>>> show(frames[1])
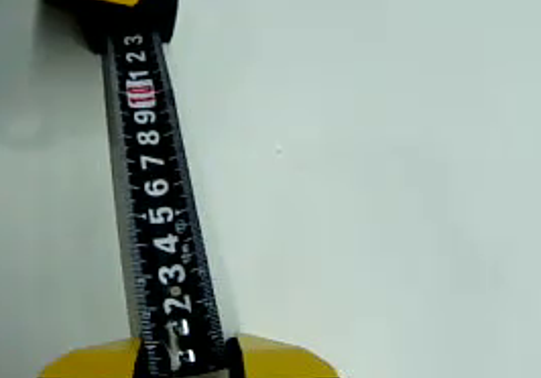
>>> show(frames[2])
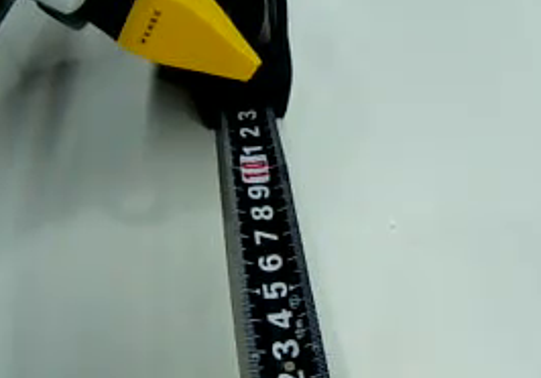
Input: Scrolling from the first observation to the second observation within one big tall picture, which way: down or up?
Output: up
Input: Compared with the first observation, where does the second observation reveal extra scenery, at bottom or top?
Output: top
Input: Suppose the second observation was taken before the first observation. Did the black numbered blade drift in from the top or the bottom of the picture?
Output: the bottom
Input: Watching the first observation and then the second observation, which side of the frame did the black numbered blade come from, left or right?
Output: left
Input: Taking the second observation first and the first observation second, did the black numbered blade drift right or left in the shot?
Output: left
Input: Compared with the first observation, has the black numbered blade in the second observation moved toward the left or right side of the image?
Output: right
